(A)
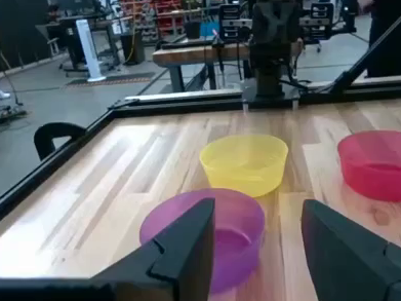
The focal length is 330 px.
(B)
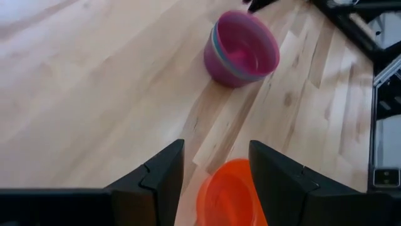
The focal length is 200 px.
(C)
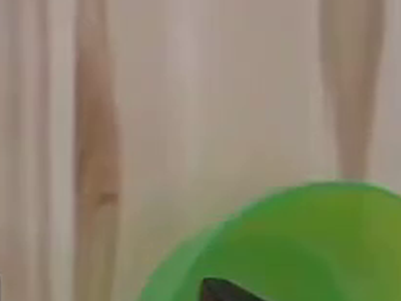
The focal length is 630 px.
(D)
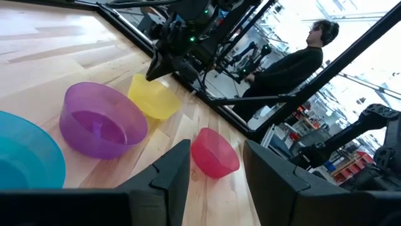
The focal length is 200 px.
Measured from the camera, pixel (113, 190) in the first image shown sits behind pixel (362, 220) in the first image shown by 14 centimetres.
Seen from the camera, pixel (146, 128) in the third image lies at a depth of 22 centimetres.
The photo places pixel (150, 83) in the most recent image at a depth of 47 centimetres.
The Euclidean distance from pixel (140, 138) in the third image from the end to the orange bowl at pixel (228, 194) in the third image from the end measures 15 centimetres.
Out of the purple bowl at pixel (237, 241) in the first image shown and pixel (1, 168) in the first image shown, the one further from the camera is pixel (1, 168) in the first image shown.
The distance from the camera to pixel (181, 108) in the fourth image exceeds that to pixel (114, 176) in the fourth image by 31 centimetres.
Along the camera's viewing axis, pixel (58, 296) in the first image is 4 centimetres out.
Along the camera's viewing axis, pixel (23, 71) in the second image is 23 centimetres out.
